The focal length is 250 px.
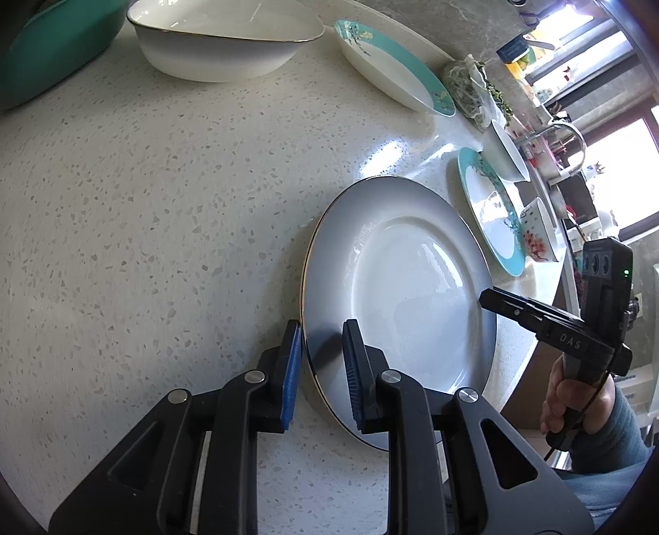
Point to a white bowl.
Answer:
[222,45]

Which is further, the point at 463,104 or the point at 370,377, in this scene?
the point at 463,104

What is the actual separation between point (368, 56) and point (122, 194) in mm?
399

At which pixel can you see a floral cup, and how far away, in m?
[537, 235], 0.322 m

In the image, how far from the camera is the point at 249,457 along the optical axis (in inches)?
1.94

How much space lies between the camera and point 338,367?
5.28 inches

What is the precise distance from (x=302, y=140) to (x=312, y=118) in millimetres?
35

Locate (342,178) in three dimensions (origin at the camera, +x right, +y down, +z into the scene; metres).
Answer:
(0.016, -0.073, 0.204)

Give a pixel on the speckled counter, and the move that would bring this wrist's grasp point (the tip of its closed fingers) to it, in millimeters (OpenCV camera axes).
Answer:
(144, 206), offset (-108, -71, -7)

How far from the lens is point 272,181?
0.566 ft

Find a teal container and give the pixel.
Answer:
[49, 50]

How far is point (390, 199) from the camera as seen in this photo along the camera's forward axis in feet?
0.617

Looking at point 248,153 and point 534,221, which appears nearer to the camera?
point 248,153

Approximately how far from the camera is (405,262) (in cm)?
19.5

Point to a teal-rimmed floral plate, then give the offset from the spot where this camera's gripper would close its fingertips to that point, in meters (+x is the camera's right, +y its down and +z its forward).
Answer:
(490, 206), offset (0.262, -0.128, 0.198)

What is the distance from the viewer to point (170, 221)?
5.10 inches

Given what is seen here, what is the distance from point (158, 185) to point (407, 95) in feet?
0.956

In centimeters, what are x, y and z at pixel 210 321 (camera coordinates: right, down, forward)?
(-6.2, 3.1, 12.7)

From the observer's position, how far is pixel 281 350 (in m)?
0.098

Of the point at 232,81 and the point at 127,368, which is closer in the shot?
the point at 127,368

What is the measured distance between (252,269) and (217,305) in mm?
30

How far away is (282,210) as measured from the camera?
170 millimetres
